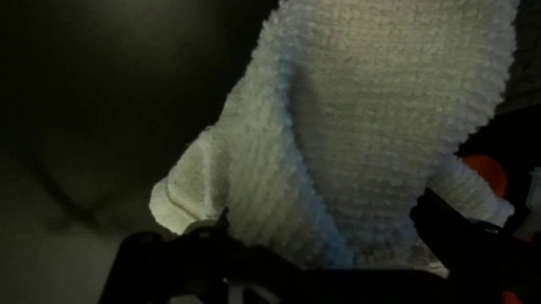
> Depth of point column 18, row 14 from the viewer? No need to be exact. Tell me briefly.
I'd estimate 147mm.
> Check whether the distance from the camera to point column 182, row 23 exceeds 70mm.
Yes
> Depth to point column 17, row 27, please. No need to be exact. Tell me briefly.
It's about 147mm away.
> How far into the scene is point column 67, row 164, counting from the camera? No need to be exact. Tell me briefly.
It's about 159mm away.
